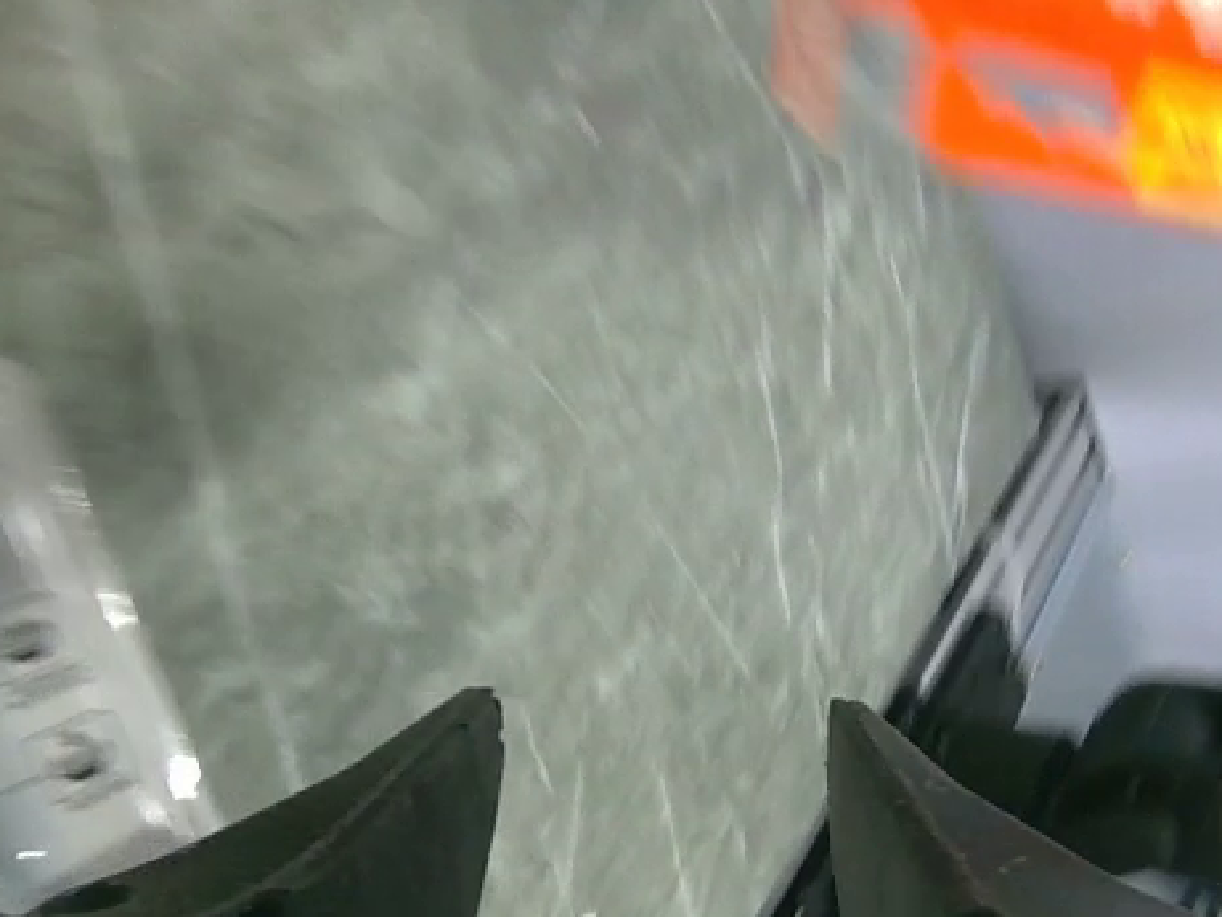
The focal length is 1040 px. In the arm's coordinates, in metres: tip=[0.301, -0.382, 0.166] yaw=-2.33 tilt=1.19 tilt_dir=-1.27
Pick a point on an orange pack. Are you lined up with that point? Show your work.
Orange pack: pixel (1098, 78)
Spot straight below the gripper: (194, 689)
Error right in the image: about 0.057 m
Error up in the image: about 0.107 m
Image right, in the arm's axes = (cos(yaw), sin(yaw)) = (cos(-2.33), sin(-2.33)) = (-0.688, -0.725)
Image up, in the arm's axes = (-sin(yaw), cos(yaw)) = (0.725, -0.688)
Move = error right * image right + error up * image up = 0.057 * (-0.688, -0.725) + 0.107 * (0.725, -0.688) = (0.038, -0.115) m
Goal = tip + move = (0.301, -0.382) + (0.038, -0.115) = (0.339, -0.497) m
Length of the move = sqrt(0.038^2 + (-0.115)^2) = 0.121 m
Lined up (within 0.02 m)? 0.121 >= 0.02, so no
